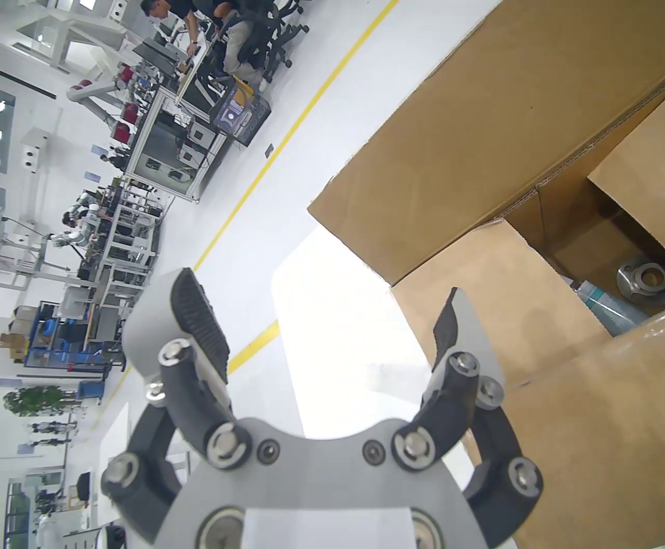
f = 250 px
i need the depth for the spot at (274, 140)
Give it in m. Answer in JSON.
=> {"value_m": 2.242}
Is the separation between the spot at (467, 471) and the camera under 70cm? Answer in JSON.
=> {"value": true}
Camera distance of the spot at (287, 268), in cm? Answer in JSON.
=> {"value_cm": 66.2}
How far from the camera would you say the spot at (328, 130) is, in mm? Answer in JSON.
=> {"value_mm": 1713}
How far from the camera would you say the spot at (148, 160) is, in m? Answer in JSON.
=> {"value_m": 2.916}
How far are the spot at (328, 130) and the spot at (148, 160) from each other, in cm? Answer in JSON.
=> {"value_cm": 251.1}
